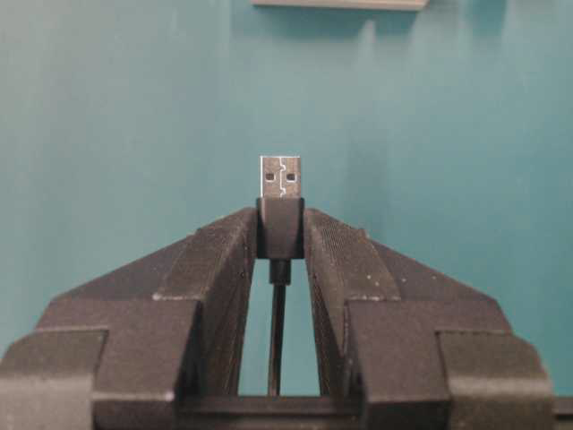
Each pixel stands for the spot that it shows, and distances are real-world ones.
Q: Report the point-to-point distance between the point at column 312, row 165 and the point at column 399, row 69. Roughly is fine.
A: Approximately 50 mm.
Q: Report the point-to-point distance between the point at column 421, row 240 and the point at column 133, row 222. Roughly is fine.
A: The distance is about 104 mm.
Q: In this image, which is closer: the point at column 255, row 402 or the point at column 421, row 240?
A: the point at column 255, row 402
